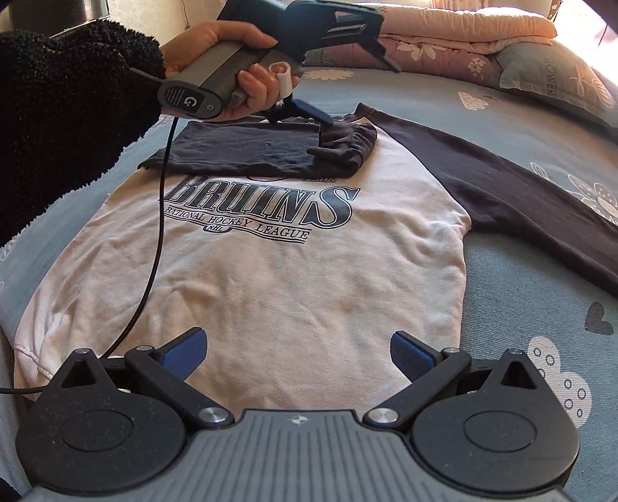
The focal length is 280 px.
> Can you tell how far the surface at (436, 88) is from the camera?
0.534 m
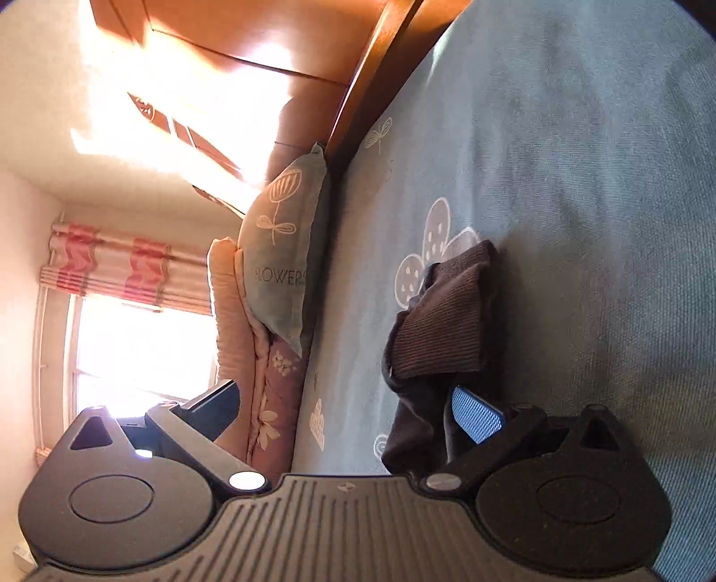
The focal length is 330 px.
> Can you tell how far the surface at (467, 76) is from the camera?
0.199 m
